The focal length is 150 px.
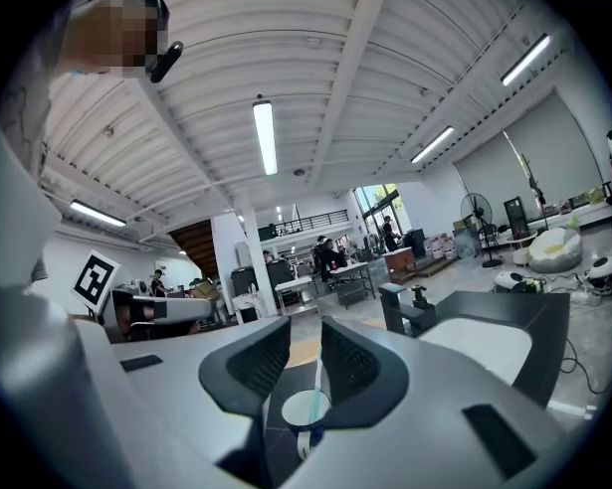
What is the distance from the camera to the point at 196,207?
2871mm

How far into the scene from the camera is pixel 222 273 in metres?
3.034

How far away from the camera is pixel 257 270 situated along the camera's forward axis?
2.906m

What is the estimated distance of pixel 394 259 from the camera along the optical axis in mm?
3168

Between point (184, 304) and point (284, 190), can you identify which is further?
point (284, 190)

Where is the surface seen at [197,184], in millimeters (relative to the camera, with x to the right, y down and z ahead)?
(-1981, -1097, 2291)

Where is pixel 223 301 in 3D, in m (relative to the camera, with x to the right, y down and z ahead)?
(-1.892, 1.310, 3.073)

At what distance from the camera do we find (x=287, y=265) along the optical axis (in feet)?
10.835

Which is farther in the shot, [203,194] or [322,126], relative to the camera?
[203,194]

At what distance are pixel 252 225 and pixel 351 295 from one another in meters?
2.625

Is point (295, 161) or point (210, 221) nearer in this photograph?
point (295, 161)

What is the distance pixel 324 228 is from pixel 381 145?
2.864 meters

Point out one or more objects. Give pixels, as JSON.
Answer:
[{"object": "toothbrush", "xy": [316, 389]}, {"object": "white cup", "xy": [300, 410]}]

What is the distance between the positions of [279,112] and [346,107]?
91.1 cm

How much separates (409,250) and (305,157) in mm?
3077

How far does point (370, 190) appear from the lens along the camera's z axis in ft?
15.240

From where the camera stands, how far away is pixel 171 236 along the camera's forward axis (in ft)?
10.701

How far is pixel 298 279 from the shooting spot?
294.5 centimetres
